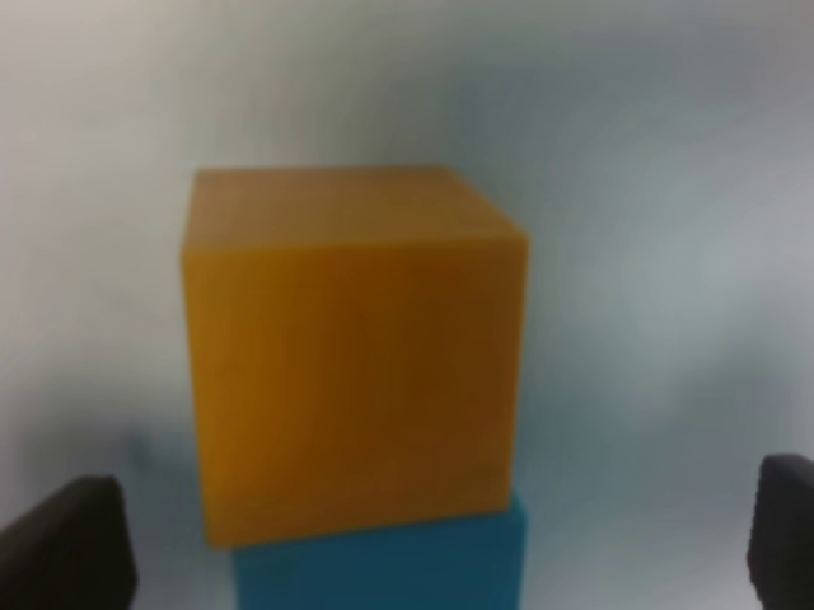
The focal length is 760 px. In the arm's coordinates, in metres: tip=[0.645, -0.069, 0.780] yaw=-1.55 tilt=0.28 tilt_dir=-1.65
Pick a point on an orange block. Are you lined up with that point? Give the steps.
Orange block: pixel (354, 295)
Spot straight below the gripper: (434, 506)
Error right in the picture ≈ -0.013 m
Error up in the picture ≈ 0.040 m
Picture right, in the arm's axes = (cos(yaw), sin(yaw)) = (cos(-1.55), sin(-1.55)) = (0.021, -1.000)
Picture up, in the arm's axes = (-sin(yaw), cos(yaw)) = (1.000, 0.021)
Move = error right × picture right + error up × picture up = -0.013 × (0.021, -1.000) + 0.040 × (1.000, 0.021) = (0.040, 0.014) m
New position = tip + move = (0.645, -0.069) + (0.040, 0.014) = (0.685, -0.055) m
Length of the move = √(0.040² + 0.014²) = 0.042 m
Lined up (within 0.02 m)? 0.042 ≥ 0.02, so no
